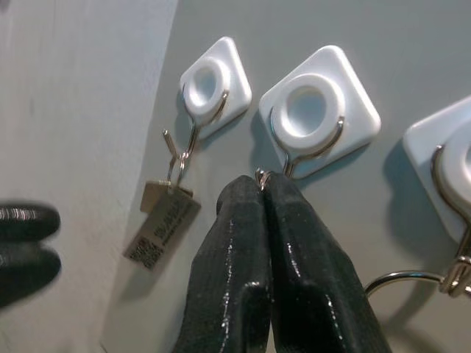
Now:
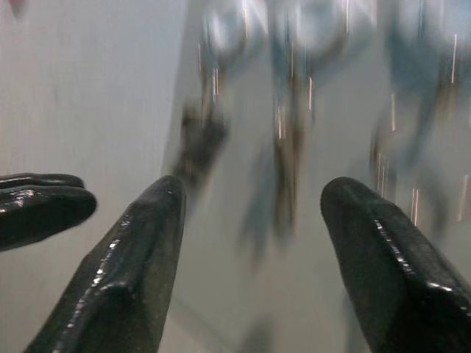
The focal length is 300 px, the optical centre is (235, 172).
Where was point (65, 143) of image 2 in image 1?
[35, 159]
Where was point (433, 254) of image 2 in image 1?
on the gripper
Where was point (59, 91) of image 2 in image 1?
[33, 100]
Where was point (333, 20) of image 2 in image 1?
[328, 111]
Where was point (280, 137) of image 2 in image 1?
hidden
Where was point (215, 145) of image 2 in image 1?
[182, 217]
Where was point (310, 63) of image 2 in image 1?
[297, 155]
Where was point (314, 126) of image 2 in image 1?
hidden
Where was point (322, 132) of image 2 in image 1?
hidden
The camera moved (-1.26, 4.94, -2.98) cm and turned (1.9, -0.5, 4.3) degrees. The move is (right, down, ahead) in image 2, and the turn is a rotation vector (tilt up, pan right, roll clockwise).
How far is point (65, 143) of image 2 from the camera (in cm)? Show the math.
In image 1: (35, 159)
Lens distortion: small
With the camera's turn undone = (35, 159) rotated by (-1.9, 0.5, -4.3) degrees = (39, 184)
Parallax in y = 184 - 143 = 41 px
Pixels from centre = 184 - 172 = 12 px
Depth = (focal length · move down - pixels from centre · move ahead) / parallax = (300 · 4.94 - 12 · (-2.98)) / 41 = (1482 - (-35.76)) / 41 = 1517.76 / 41 = 37.0 cm
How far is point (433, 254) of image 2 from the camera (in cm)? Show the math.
In image 1: it moves with the camera, so can't triangulate
Estimated depth ≈ 6.2 cm
